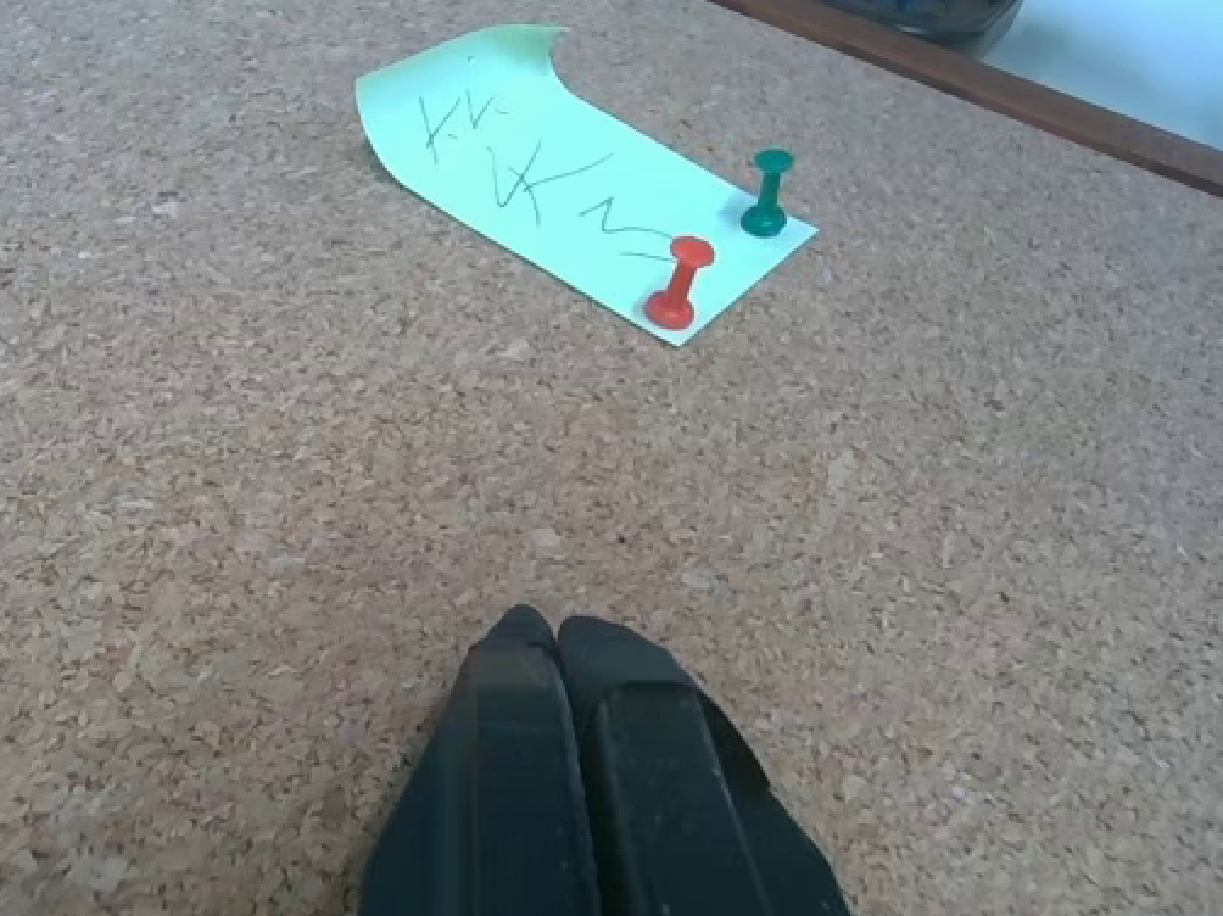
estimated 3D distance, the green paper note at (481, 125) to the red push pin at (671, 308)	0.06 m
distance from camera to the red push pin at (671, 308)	0.15 m
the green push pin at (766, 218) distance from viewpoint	0.17 m
